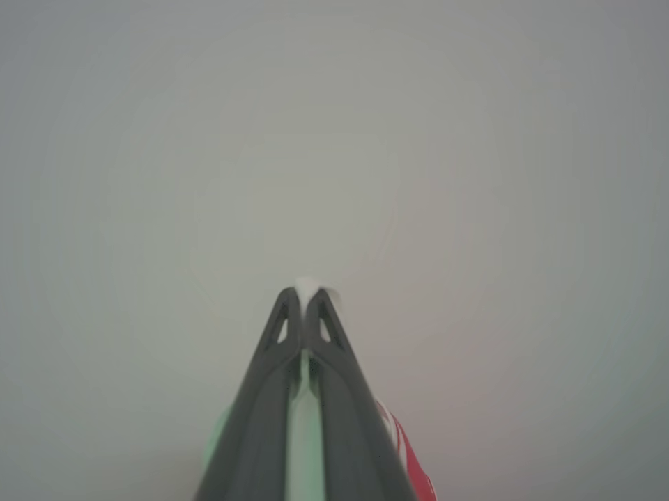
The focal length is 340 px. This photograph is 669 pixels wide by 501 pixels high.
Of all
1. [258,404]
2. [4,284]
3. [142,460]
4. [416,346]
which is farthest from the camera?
[416,346]

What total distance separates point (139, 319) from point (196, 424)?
0.264ft

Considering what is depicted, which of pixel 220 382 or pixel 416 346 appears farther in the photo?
pixel 416 346

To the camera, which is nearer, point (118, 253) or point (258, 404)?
point (258, 404)

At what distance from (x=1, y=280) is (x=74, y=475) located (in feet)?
0.43

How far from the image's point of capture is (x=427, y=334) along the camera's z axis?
28.5 centimetres

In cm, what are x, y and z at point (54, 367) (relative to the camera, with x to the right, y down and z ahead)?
(-16.5, 6.9, 18.4)

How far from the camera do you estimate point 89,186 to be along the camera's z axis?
18.8 centimetres

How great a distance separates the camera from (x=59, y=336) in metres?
0.18

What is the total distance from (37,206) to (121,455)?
0.16m

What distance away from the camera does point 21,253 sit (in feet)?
0.57

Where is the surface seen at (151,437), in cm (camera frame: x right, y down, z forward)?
(-11.8, 12.1, 20.5)

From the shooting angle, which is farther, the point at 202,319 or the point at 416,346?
the point at 416,346

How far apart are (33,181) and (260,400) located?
0.21m

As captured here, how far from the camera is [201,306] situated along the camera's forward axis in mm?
207

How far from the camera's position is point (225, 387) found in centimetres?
21.6

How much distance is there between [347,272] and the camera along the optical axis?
0.833 feet

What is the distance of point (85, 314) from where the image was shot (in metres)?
0.19

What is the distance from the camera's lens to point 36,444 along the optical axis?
0.18m

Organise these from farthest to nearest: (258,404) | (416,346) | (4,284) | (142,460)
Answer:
1. (416,346)
2. (142,460)
3. (4,284)
4. (258,404)

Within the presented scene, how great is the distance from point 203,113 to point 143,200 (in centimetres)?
10.1

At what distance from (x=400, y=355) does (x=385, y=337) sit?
2.0 centimetres

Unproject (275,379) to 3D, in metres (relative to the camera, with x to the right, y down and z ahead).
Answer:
(-0.012, 0.026, 0.068)
